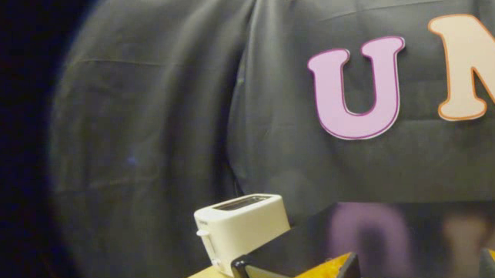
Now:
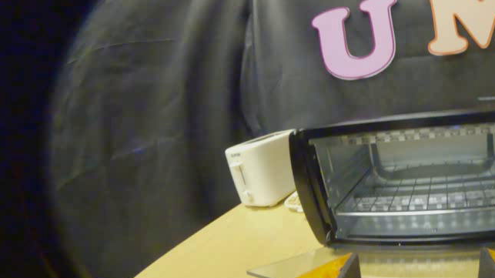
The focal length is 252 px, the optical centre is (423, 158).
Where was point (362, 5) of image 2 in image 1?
[365, 48]
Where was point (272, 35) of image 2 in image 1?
[266, 74]
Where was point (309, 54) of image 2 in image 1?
[303, 100]
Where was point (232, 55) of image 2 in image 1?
[221, 90]
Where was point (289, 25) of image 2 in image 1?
[284, 62]
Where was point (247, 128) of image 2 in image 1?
[232, 176]
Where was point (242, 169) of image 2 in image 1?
[211, 238]
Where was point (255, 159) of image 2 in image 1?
[225, 231]
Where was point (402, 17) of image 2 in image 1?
[409, 67]
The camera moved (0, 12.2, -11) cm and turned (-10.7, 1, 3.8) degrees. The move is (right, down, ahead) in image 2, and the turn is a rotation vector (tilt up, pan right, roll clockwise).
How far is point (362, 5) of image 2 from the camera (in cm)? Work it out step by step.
In image 1: (365, 48)
Lens distortion: too large to triangulate
Depth: about 65.7 cm
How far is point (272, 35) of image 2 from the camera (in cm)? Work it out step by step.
In image 1: (266, 74)
Lens distortion: too large to triangulate
Depth: about 72.6 cm
